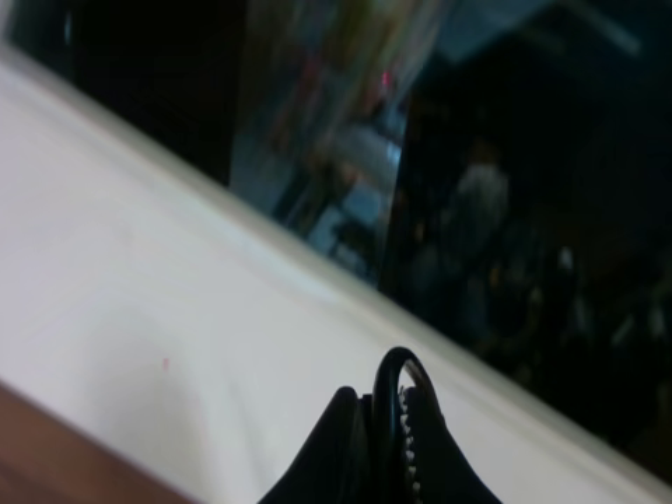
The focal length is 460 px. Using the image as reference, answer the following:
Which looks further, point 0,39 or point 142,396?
point 142,396

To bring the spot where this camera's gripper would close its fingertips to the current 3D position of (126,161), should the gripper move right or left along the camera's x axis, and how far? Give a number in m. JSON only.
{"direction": "left", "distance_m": 0.239}

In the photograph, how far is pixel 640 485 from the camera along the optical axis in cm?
51.7

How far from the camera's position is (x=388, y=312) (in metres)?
0.53

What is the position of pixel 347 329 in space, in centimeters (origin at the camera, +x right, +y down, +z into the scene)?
(1.5, 8.9, 52.6)

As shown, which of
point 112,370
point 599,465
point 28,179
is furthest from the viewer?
point 112,370

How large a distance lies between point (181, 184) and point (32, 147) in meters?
0.17

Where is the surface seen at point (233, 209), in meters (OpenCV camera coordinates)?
(-0.115, -0.048, 0.530)

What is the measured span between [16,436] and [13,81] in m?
0.42

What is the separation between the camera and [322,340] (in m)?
0.54

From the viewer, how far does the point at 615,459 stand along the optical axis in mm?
527

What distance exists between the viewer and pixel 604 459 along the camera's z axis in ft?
1.71

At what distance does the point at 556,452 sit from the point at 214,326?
1.422 ft

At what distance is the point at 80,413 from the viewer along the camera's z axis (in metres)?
0.63

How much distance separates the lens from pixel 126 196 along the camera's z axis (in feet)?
1.76

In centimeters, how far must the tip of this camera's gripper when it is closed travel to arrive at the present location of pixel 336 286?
42.8

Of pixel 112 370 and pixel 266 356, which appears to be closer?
pixel 266 356

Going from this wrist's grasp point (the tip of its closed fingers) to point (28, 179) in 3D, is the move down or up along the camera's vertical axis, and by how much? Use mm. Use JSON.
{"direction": "up", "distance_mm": 117}

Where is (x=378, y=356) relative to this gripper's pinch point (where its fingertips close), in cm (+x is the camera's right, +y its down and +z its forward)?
(4.2, 8.7, 43.1)

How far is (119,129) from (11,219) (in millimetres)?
177

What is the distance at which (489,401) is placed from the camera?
51.6cm

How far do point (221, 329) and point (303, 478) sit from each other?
51.6cm

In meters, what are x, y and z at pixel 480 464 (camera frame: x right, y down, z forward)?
(0.176, 0.258, 0.536)

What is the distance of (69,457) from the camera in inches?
23.73

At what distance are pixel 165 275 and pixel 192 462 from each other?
26.1 centimetres

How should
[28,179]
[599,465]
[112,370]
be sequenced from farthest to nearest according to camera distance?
[112,370] > [28,179] > [599,465]
